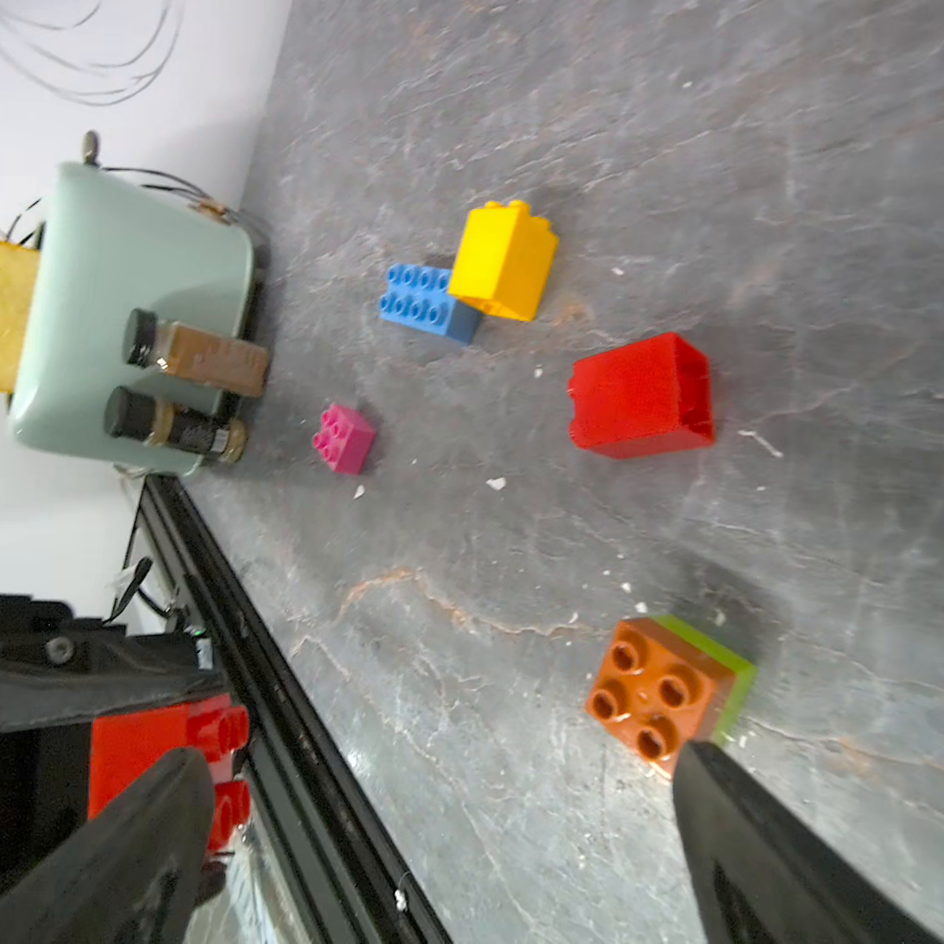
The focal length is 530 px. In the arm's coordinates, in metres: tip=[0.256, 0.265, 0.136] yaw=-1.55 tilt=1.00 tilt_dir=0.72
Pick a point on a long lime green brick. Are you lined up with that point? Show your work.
Long lime green brick: pixel (720, 654)
Where the gripper would land, going straight down: (657, 708)
Error right in the picture ≈ 0.009 m
Error up in the picture ≈ 0.014 m
Picture right, in the arm's axes = (cos(yaw), sin(yaw)) = (cos(-1.55), sin(-1.55)) = (0.021, -1.000)
Picture up, in the arm's axes = (-sin(yaw), cos(yaw)) = (1.000, 0.021)
Move = error right × picture right + error up × picture up = 0.009 × (0.021, -1.000) + 0.014 × (1.000, 0.021) = (0.014, -0.009) m
Goal = tip + move = (0.256, 0.265) + (0.014, -0.009) = (0.270, 0.256) m
Length of the move = √(0.014² + (-0.009)²) = 0.017 m
Lined up (within 0.02 m)? 0.017 < 0.02, so yes
